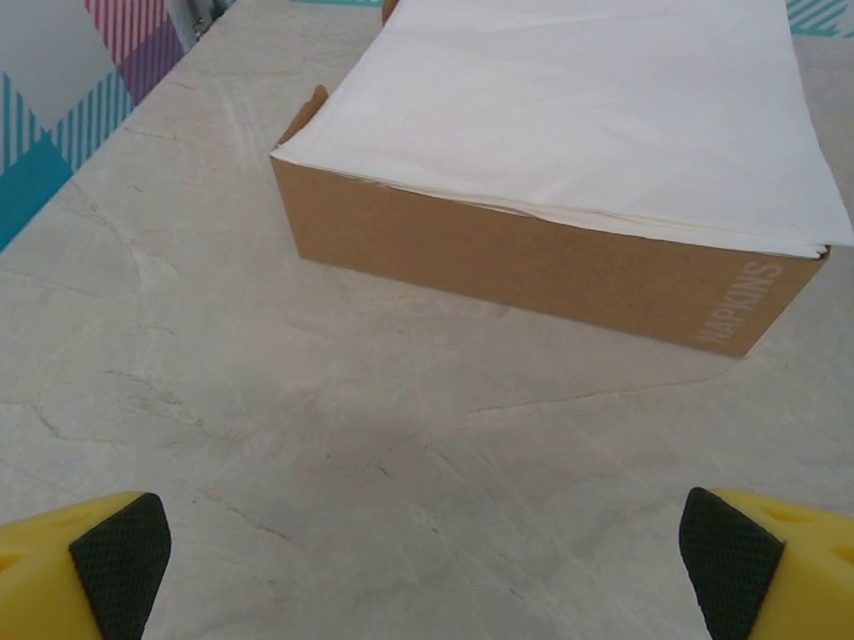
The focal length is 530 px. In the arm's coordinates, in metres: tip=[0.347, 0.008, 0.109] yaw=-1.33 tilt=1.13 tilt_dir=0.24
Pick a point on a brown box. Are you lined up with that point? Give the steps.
Brown box: at (698, 296)
Spot straight below the gripper: (424, 613)
Offset right in the image: about 0.103 m
Offset up in the image: about 0.096 m
Image right, in the arm's axes = (cos(yaw), sin(yaw)) = (cos(-1.33), sin(-1.33)) = (0.238, -0.971)
Image up, in the arm's axes = (-sin(yaw), cos(yaw)) = (0.971, 0.238)
Move = offset right * image right + offset up * image up = 0.103 * (0.238, -0.971) + 0.096 * (0.971, 0.238) = (0.118, -0.077) m
Goal = tip + move = (0.347, 0.008) + (0.118, -0.077) = (0.465, -0.069) m
Distance to move = sqrt(0.118^2 + (-0.077)^2) = 0.141 m
Lined up (within 0.02 m)? 0.141 >= 0.02, so no
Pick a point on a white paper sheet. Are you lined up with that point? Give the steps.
White paper sheet: at (647, 119)
Spot straight below the gripper: (424, 613)
Offset right in the image: about 0.093 m
Offset up in the image: about 0.166 m
Image right, in the arm's axes = (cos(yaw), sin(yaw)) = (cos(-1.33), sin(-1.33)) = (0.238, -0.971)
Image up, in the arm's axes = (-sin(yaw), cos(yaw)) = (0.971, 0.238)
Move = offset right * image right + offset up * image up = 0.093 * (0.238, -0.971) + 0.166 * (0.971, 0.238) = (0.183, -0.051) m
Goal = tip + move = (0.347, 0.008) + (0.183, -0.051) = (0.530, -0.043) m
Distance to move = sqrt(0.183^2 + (-0.051)^2) = 0.190 m
Lined up (within 0.02 m)? 0.190 >= 0.02, so no
